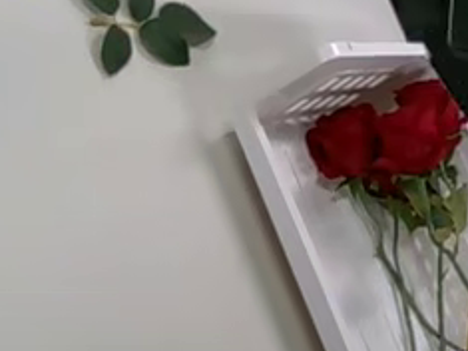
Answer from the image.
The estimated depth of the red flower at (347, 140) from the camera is 73.4 cm.
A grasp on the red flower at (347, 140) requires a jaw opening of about 6.6 cm.
